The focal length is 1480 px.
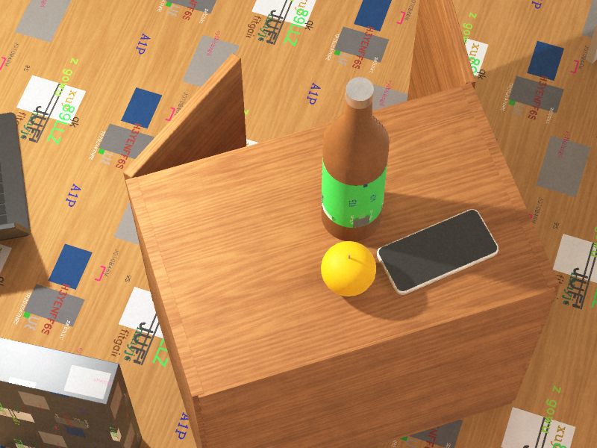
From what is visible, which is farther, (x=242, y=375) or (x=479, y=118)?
(x=479, y=118)

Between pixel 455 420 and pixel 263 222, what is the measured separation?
1.688 feet

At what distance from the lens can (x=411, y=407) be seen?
2047 mm

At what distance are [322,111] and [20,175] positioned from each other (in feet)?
1.624

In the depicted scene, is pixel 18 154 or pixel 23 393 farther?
pixel 18 154

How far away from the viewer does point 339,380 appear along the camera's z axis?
6.079 ft

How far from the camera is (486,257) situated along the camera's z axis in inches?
71.70

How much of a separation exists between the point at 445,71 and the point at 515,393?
0.482 meters

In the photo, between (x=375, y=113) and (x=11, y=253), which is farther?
(x=11, y=253)

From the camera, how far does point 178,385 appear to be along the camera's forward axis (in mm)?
2165

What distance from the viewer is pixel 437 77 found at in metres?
2.121

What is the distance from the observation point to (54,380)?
187.7 cm

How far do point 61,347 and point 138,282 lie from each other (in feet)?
0.505

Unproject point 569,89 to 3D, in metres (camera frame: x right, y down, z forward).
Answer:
(0.445, -0.220, 2.425)

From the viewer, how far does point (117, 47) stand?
2.463 m

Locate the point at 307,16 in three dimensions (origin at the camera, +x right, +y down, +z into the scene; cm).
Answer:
(1.6, -35.0, 249.0)

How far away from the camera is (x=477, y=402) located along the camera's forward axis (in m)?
2.125

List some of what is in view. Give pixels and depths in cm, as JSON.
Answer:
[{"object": "bottle", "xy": [354, 166], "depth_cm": 166.9}]
